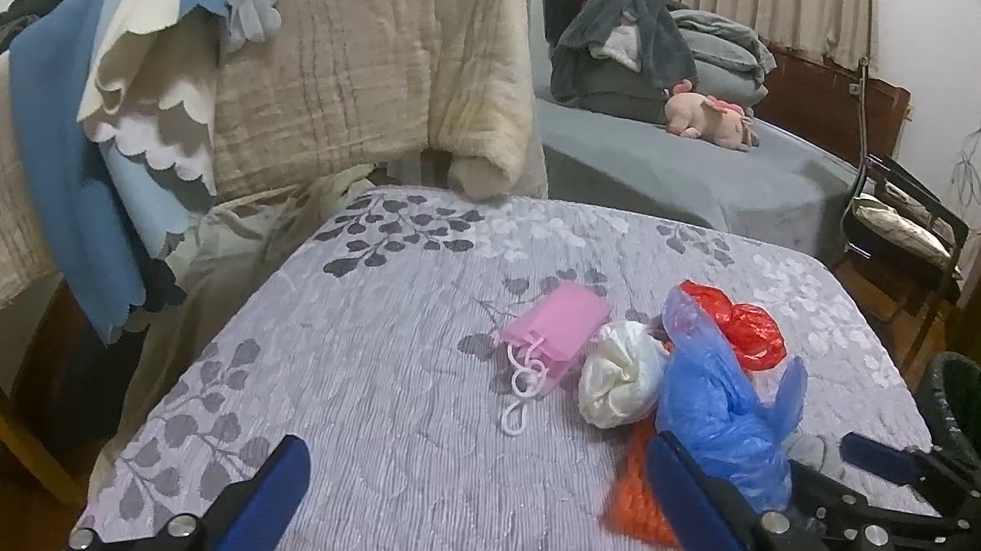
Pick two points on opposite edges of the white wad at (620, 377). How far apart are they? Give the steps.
Actual size ≈ 5.5 cm
Edge pixels: (609, 428), (634, 321)
Apparent size = sqrt((634 - 609)^2 + (428 - 321)^2) = 110 px
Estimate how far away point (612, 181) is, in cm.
76.6
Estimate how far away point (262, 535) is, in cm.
7.7
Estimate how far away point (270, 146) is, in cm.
37.0
